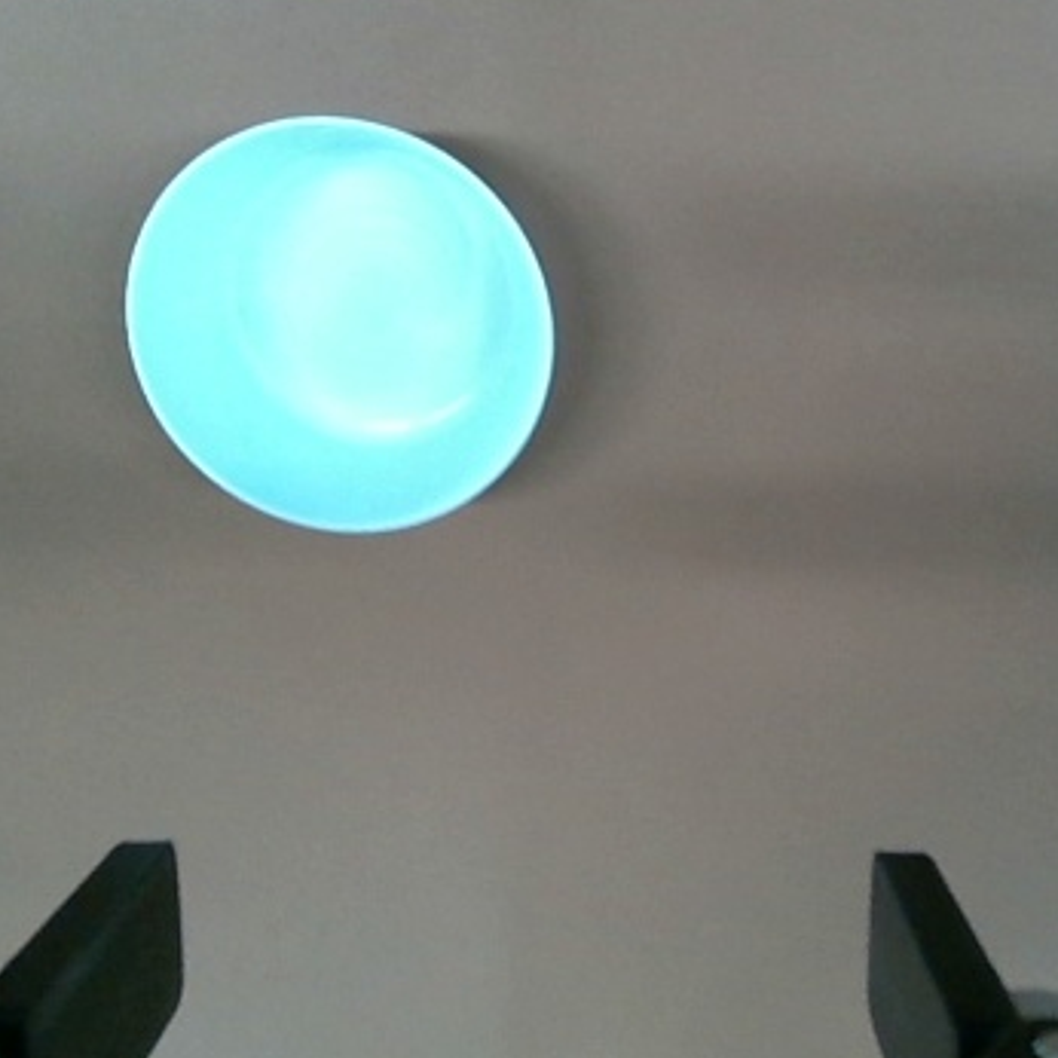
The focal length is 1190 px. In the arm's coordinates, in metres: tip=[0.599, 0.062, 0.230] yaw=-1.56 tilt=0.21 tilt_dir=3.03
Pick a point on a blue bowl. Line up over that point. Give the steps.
Blue bowl: pixel (340, 322)
Spot straight below the gripper: (591, 405)
Offset right in the image ≈ -0.079 m
Offset up in the image ≈ 0.028 m
Image right, in the arm's axes = (cos(yaw), sin(yaw)) = (cos(-1.56), sin(-1.56)) = (0.011, -1.000)
Image up, in the arm's axes = (-sin(yaw), cos(yaw)) = (1.000, 0.011)
Move = offset right × image right + offset up × image up = -0.079 × (0.011, -1.000) + 0.028 × (1.000, 0.011) = (0.027, 0.079) m
New position = tip + move = (0.599, 0.062) + (0.027, 0.079) = (0.626, 0.141) m
Distance to move = √(0.027² + 0.079²) = 0.083 m
Lined up before the move (within 0.02 m)? 0.083 ≥ 0.02, so no
